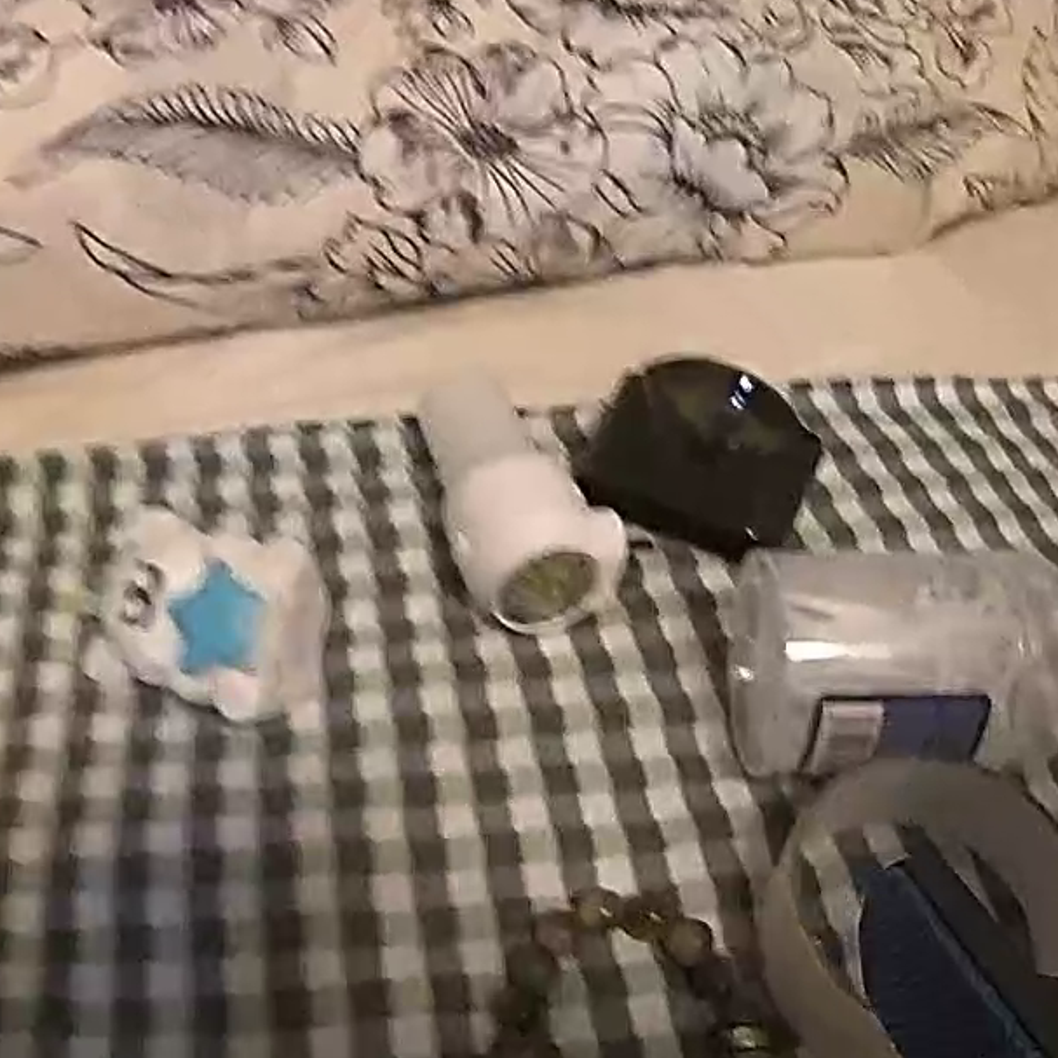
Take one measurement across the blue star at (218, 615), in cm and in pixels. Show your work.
True size ≈ 2.8 cm
Endpoints: (213, 560), (223, 667)
Size in the image = √((223 - 213)² + (667 - 560)²) = 107 px
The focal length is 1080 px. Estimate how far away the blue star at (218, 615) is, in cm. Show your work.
Depth = focal length × true size / size in the image = 1080 × 2.8 / 107 = 28.3 cm
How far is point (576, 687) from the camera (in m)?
0.308
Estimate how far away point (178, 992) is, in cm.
23.8
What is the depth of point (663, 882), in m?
0.259
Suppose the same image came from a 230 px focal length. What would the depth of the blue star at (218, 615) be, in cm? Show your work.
Depth = focal length × true size / size in the image = 230 × 2.8 / 107 = 6.0 cm
